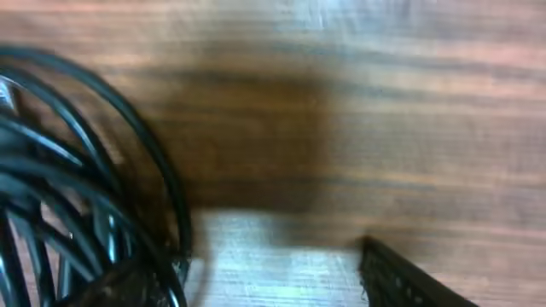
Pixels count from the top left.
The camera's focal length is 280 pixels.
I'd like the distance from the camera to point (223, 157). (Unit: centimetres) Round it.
9 cm
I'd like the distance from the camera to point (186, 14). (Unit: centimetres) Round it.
8 cm
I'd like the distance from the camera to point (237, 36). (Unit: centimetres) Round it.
8 cm
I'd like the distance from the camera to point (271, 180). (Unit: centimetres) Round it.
9 cm
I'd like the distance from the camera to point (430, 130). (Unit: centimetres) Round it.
9 cm
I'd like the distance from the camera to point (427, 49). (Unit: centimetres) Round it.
8 cm
